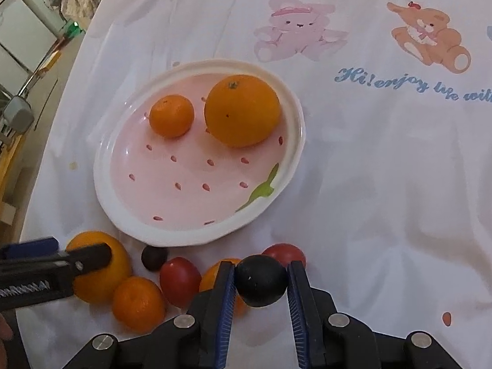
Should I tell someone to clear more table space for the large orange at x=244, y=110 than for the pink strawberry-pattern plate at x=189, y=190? no
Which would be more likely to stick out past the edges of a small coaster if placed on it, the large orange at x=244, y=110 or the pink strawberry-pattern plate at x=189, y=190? the pink strawberry-pattern plate
